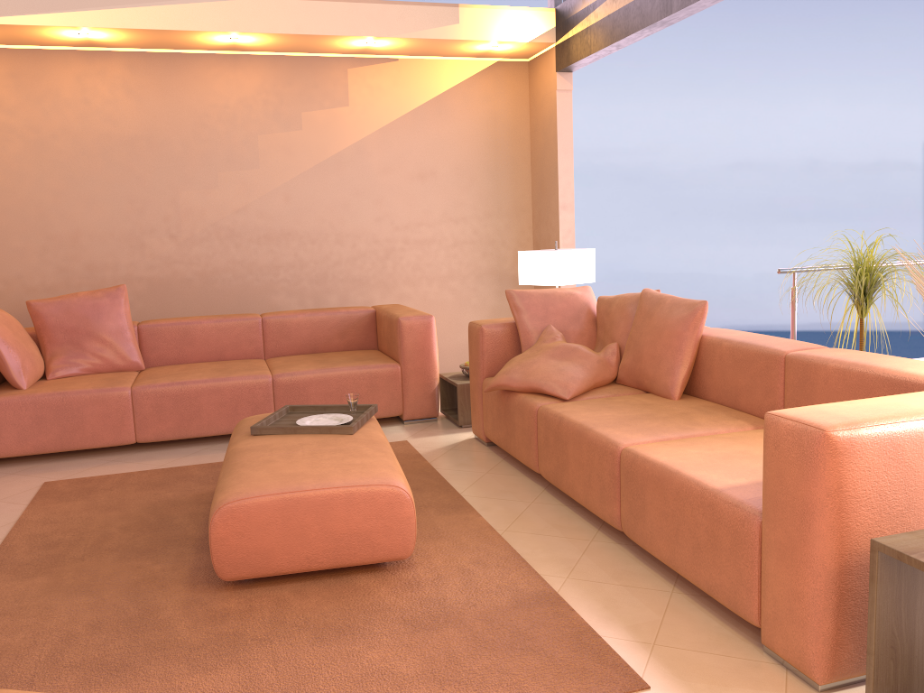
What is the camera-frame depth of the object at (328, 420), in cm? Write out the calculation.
Opposite edges: (296, 420), (353, 418)
Real size across the view ≈ 24.1 cm
Apparent size = sqrt((353 - 296)^2 + (420 - 418)^2) = 57 px
Focal length ≈ 800 px
Depth = focal length * real size / apparent size = 800 * 24.1 / 57 = 338.2 cm
